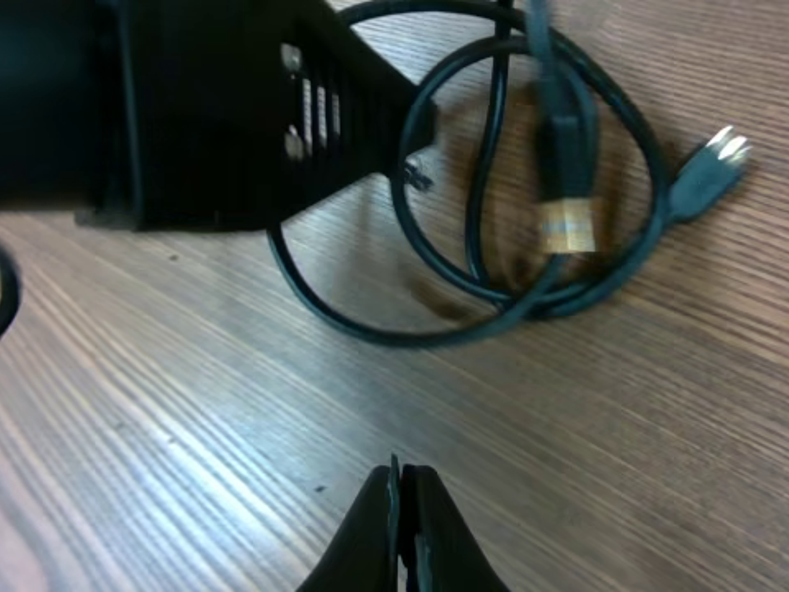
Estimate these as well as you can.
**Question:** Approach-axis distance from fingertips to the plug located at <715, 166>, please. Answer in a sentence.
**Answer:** Depth-wise, along the approach, the plug located at <715, 166> lies in front of the fingers by 8.8 cm.

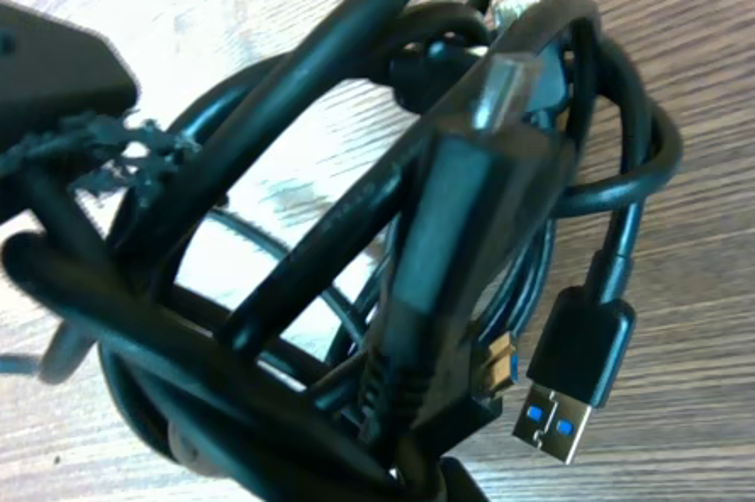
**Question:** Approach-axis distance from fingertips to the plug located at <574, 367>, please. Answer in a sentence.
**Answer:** Depth-wise, along the approach, the plug located at <574, 367> lies in front of the fingers by 2.7 cm.

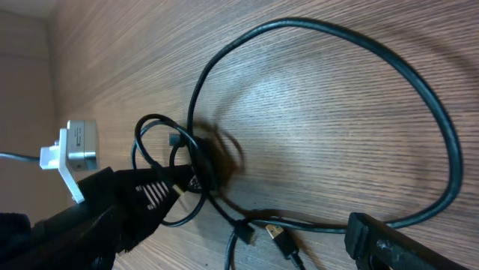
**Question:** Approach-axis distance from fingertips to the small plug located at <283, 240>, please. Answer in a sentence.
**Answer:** Depth-wise, along the approach, the small plug located at <283, 240> lies in front of the fingers by 7.8 cm.

